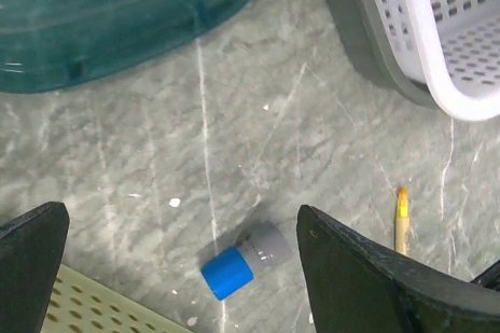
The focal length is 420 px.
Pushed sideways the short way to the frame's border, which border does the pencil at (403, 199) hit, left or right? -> right
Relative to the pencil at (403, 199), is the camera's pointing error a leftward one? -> yes
